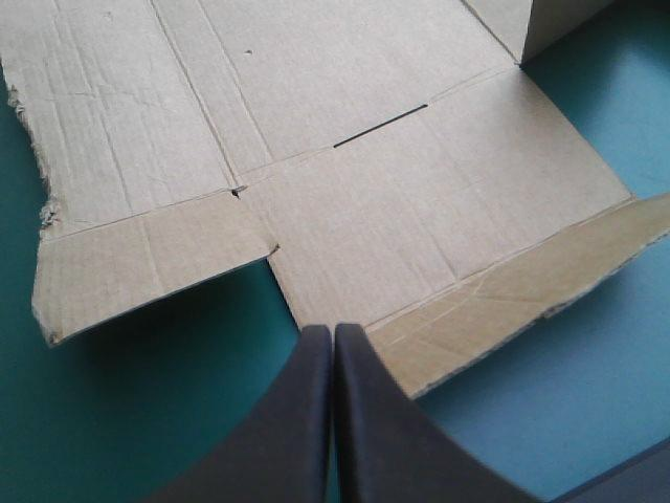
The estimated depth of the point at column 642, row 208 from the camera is 9.1in.
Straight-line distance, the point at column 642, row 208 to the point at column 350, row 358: 7.5in.
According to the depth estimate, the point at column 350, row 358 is 3.8in from the camera.
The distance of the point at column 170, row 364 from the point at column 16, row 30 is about 10.5in.
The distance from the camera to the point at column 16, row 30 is 13.9in.
